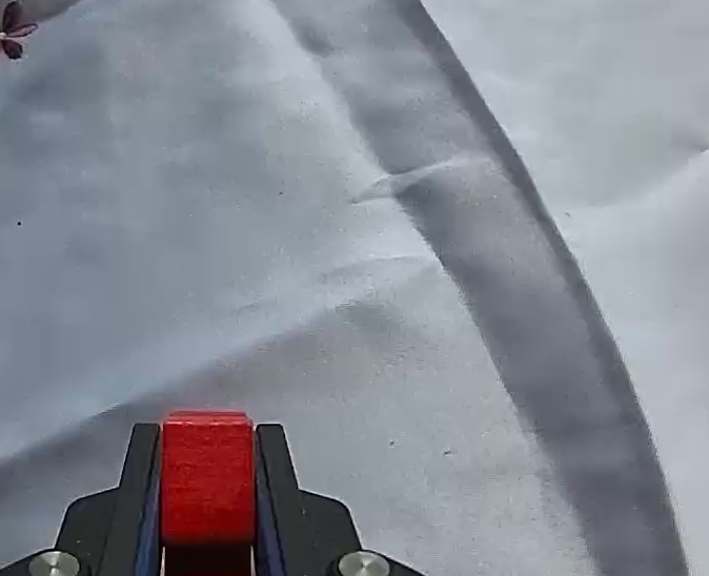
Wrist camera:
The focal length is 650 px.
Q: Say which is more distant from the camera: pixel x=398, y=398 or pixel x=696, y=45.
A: pixel x=696, y=45
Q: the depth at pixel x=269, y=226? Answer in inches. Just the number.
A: 6.5
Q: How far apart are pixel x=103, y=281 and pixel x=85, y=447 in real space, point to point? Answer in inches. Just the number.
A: 1.8
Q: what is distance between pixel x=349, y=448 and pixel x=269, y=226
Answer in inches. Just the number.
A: 2.3
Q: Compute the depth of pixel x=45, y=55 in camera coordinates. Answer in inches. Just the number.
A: 7.5
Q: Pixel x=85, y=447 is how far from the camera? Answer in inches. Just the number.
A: 5.7
